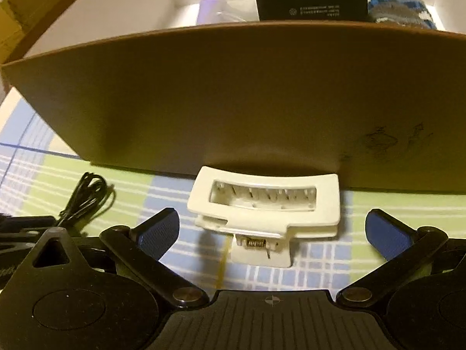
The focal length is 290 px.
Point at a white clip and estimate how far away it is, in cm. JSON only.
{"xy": [267, 211], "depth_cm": 15.2}
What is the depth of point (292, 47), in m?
0.093
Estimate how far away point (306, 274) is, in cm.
15.4
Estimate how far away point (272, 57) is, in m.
0.098
